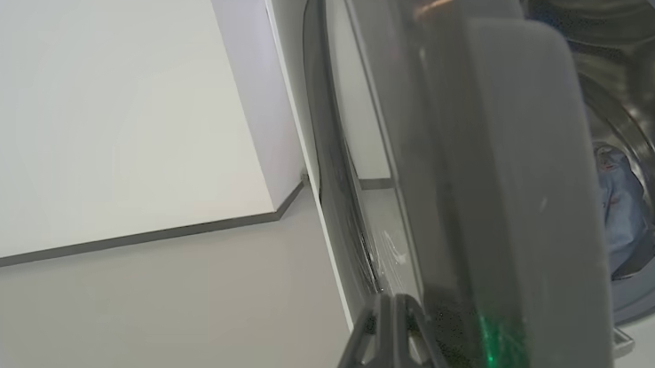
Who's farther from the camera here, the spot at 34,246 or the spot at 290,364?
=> the spot at 34,246
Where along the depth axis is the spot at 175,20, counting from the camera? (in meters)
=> 1.81 metres
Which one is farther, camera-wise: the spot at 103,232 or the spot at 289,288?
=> the spot at 103,232
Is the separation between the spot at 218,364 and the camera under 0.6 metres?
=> no
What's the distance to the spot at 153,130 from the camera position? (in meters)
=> 1.91 metres
